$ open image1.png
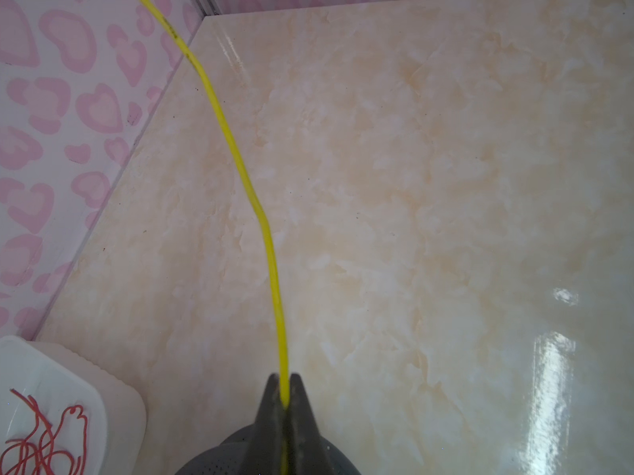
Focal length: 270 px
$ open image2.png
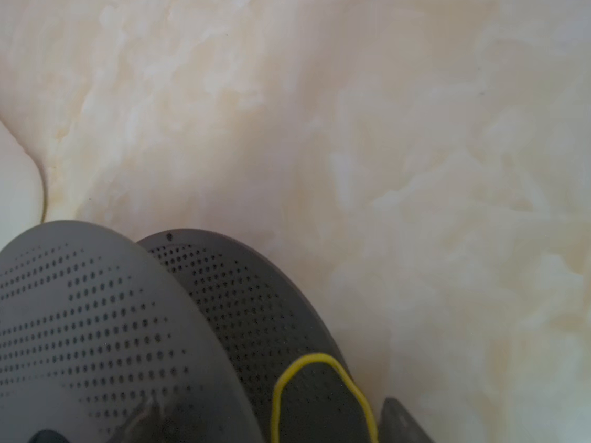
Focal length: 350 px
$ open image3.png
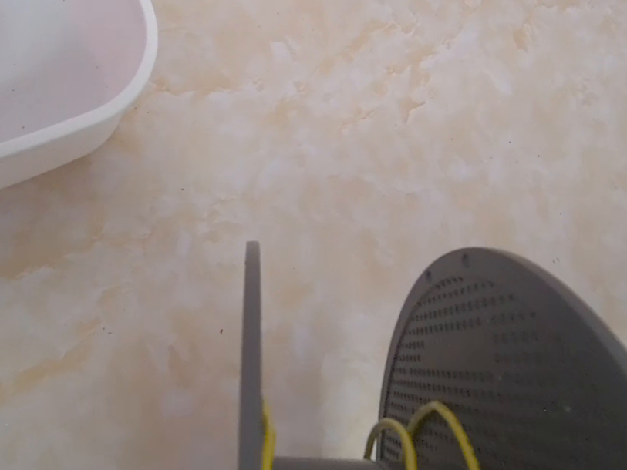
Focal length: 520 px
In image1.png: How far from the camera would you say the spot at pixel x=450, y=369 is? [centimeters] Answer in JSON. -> {"result_cm": 25}
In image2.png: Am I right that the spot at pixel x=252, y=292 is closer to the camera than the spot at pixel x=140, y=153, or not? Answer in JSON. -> {"result": true}
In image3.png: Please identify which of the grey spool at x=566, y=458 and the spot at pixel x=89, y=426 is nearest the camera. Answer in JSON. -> {"result": "grey spool at x=566, y=458"}
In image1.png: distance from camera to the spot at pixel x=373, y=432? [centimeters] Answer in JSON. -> {"result_cm": 24}
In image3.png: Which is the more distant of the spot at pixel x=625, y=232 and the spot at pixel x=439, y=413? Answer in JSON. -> {"result": "spot at pixel x=625, y=232"}
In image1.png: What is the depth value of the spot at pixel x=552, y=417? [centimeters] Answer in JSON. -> {"result_cm": 23}
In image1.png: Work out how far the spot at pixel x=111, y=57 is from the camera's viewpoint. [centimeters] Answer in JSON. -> {"result_cm": 40}
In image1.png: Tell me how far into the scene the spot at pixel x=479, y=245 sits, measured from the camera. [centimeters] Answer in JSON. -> {"result_cm": 27}
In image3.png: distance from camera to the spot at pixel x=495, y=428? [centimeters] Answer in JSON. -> {"result_cm": 13}
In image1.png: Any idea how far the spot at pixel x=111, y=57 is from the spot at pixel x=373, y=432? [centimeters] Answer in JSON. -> {"result_cm": 60}
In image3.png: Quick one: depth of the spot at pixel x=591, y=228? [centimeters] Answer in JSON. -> {"result_cm": 43}
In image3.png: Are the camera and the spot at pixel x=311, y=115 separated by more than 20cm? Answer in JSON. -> {"result": true}
